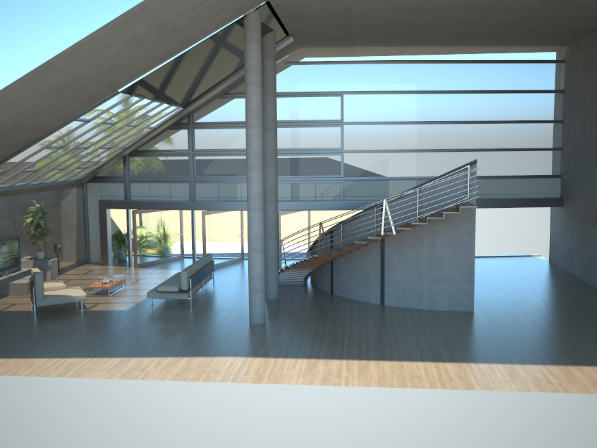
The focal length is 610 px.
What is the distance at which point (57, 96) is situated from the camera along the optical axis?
38.8ft

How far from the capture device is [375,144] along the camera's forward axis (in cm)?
1948

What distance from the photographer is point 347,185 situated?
19.6 metres

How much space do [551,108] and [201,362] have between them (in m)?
14.6

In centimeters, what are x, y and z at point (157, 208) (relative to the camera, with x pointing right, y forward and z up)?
(-471, 2023, 53)

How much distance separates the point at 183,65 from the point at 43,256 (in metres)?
8.64

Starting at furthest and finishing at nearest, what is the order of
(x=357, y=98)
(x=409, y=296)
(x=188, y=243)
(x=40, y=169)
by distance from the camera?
(x=188, y=243)
(x=357, y=98)
(x=40, y=169)
(x=409, y=296)

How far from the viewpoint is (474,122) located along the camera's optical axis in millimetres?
19538

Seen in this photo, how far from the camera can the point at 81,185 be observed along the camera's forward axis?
69.5 feet

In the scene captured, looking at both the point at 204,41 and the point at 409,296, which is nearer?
the point at 204,41

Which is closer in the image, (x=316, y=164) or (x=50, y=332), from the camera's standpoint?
(x=50, y=332)

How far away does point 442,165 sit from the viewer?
19.7 metres

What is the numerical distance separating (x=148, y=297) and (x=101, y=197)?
7069 millimetres

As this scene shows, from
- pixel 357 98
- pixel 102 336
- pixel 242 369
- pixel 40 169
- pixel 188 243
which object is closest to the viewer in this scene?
pixel 242 369

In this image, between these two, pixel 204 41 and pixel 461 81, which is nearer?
pixel 204 41

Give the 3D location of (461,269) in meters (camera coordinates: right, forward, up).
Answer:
(3.88, 14.50, -1.07)

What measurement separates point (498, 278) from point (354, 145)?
6.06 m

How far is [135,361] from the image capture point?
447 inches

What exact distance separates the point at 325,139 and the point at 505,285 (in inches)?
279

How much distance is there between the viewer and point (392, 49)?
64.0 feet

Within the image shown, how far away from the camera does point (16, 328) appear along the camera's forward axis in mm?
13550

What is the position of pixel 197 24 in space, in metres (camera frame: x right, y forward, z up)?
(-2.02, 12.03, 3.99)

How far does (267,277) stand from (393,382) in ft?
21.2
